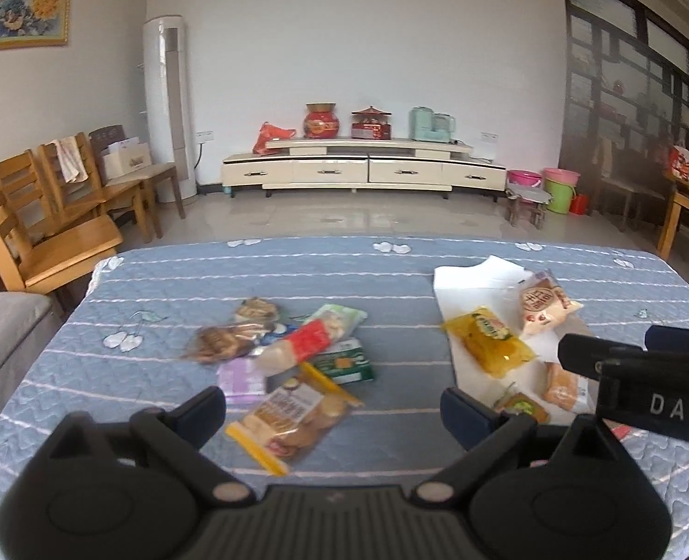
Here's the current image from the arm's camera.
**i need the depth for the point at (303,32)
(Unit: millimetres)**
About 2055 millimetres.

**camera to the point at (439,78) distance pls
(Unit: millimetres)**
2216 millimetres from the camera.

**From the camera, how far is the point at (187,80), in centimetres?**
About 220.0 centimetres from the camera.

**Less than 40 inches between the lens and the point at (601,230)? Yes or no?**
no

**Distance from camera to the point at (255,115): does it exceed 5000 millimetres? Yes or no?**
no

